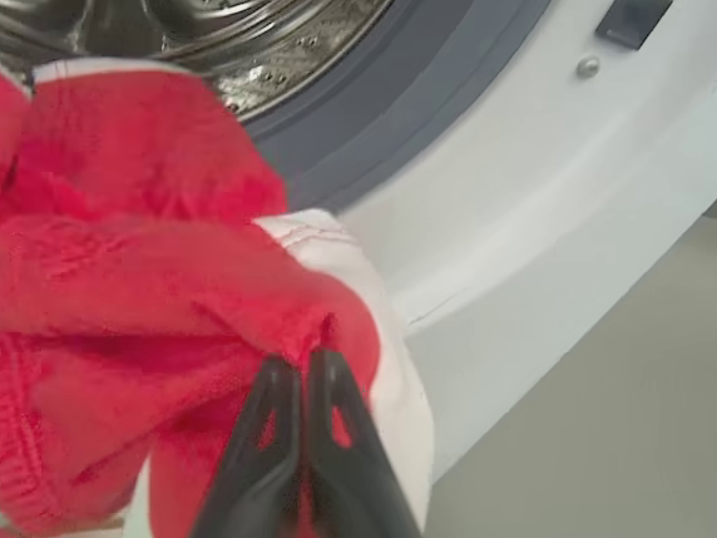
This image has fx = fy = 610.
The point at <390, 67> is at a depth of 26 cm.
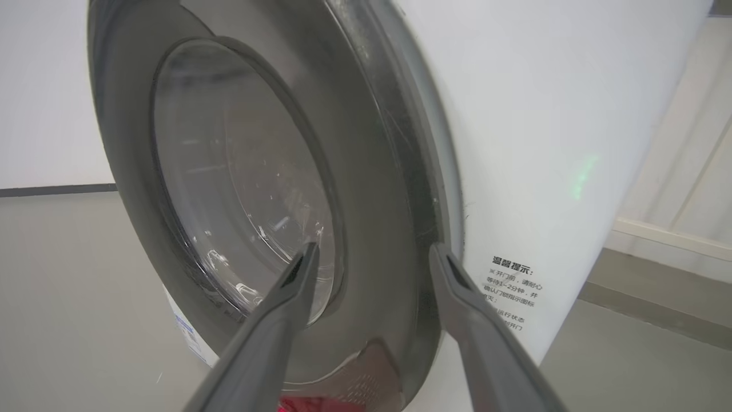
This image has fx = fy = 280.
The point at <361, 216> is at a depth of 17 cm.
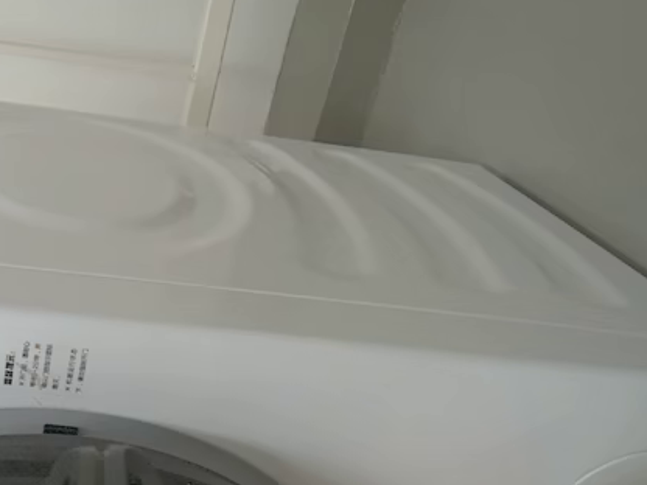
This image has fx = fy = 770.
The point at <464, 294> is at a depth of 58 cm.
